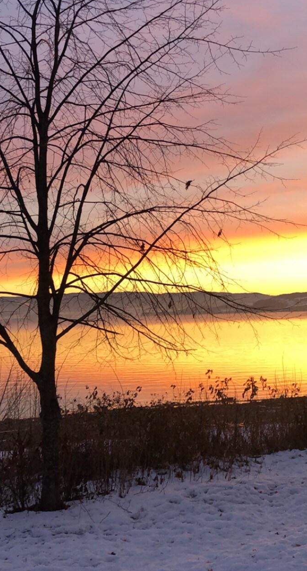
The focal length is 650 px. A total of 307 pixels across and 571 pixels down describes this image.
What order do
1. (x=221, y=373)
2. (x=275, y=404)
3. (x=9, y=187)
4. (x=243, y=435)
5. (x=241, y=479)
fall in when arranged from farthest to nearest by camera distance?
(x=221, y=373) > (x=275, y=404) > (x=243, y=435) > (x=241, y=479) > (x=9, y=187)

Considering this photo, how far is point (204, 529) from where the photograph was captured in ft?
26.9

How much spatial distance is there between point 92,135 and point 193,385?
20.9 metres

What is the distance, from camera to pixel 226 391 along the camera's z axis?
2063 cm

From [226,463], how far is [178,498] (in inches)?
82.4

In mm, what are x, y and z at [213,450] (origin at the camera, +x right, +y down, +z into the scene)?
(1047, 2810, 11488)

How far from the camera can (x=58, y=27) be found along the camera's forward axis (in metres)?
7.97

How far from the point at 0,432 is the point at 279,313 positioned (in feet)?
33.6

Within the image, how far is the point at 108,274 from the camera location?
8.06 m

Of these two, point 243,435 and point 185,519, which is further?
point 243,435

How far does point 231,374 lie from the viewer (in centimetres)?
3192

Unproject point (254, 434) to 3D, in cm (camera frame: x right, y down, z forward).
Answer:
(189, 277, 1249)

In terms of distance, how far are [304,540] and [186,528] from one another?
147 cm

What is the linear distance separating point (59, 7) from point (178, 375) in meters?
26.6

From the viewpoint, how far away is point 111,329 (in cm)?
802

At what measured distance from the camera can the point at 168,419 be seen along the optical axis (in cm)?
1139

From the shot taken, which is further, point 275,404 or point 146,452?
point 275,404

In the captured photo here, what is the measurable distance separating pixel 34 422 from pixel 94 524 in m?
7.36

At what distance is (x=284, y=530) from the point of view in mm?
7982

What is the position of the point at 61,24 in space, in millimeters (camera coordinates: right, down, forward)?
(-1163, -3266, 7984)

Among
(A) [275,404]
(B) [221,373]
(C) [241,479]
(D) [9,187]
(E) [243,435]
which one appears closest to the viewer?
(D) [9,187]

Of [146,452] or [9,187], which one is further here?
[146,452]

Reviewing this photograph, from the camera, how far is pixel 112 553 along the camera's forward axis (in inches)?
290
